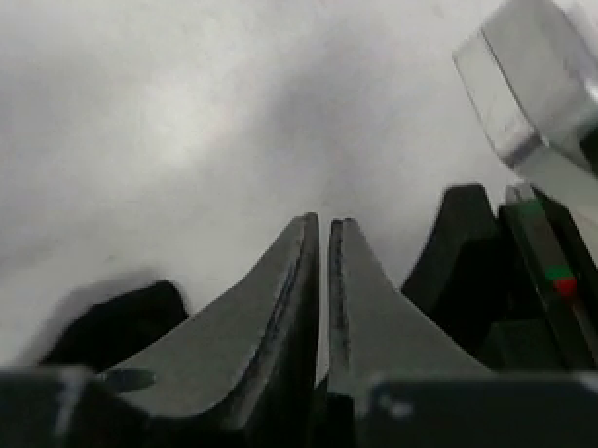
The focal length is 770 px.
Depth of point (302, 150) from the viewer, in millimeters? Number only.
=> 269
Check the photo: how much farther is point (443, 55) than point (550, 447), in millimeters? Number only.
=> 278
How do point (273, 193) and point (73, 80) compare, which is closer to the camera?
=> point (73, 80)
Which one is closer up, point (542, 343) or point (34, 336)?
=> point (542, 343)
